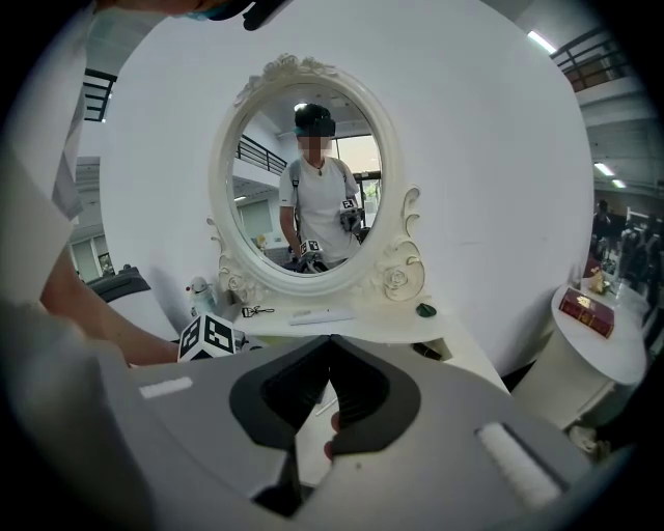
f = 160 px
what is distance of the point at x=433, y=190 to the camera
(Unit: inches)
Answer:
About 13.7 inches
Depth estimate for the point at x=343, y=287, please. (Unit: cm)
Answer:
About 42.7 centimeters
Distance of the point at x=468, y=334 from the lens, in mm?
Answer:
About 368 millimeters
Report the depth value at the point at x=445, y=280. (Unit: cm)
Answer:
About 42.7 centimeters
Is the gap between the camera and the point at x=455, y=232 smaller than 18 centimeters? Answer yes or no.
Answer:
No
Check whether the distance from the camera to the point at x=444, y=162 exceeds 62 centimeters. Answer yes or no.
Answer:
No
